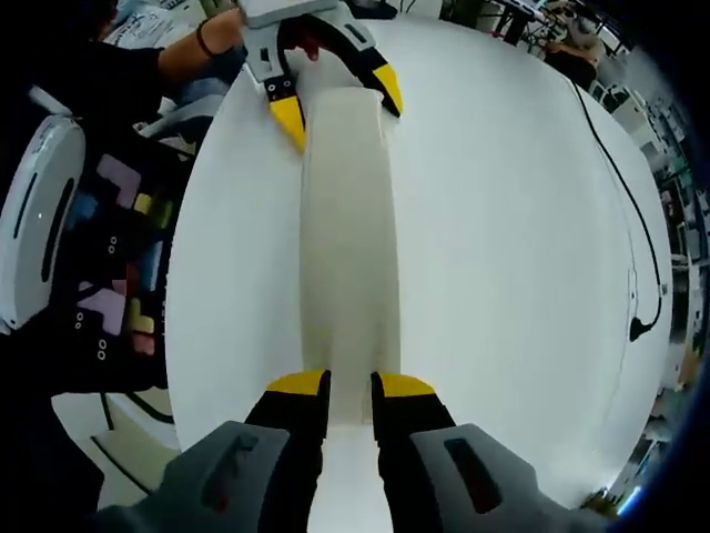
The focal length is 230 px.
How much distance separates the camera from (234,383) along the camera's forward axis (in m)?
0.148

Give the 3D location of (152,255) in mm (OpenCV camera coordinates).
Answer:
(-220, -12, 188)

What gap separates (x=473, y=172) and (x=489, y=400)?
18.9cm

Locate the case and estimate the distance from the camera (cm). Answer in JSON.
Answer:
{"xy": [346, 244], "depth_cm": 13.4}

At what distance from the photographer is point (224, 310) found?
0.509 ft

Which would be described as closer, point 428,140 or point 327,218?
point 327,218

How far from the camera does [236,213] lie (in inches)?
6.50

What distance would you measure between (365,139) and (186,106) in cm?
40.1

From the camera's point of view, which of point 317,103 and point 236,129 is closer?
point 317,103

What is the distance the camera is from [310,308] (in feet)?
0.425

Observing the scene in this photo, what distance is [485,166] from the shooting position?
16.8 centimetres

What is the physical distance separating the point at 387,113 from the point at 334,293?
16.5 centimetres

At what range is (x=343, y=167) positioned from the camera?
141 millimetres

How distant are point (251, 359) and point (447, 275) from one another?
15.4 cm

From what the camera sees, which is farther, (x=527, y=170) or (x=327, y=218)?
(x=527, y=170)

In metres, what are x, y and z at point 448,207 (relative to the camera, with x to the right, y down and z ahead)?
(0.074, -0.045, 0.163)

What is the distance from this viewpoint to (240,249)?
0.161 meters

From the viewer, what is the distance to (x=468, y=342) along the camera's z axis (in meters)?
0.149
